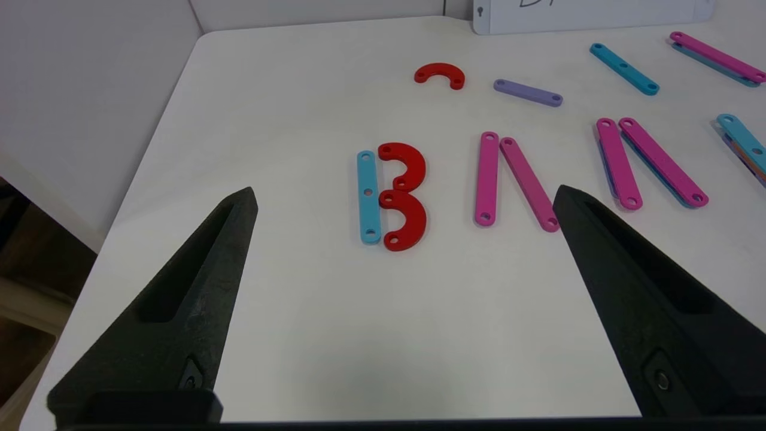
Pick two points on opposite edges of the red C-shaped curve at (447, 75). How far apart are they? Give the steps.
True size ≈ 6.5 cm
Edge pixels: (417, 70), (464, 79)
Apparent size = √((464 - 417)² + (79 - 70)²) = 48 px
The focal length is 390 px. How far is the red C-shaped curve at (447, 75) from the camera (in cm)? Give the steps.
Depth = focal length · true size / apparent size = 390 · 6.5 / 48 = 52.8 cm
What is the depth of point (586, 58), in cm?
52.1
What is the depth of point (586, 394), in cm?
28.5
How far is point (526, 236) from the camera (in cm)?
36.6
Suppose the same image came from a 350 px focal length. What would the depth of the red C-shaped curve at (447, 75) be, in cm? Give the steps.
Depth = focal length · true size / apparent size = 350 · 6.5 / 48 = 47.4 cm
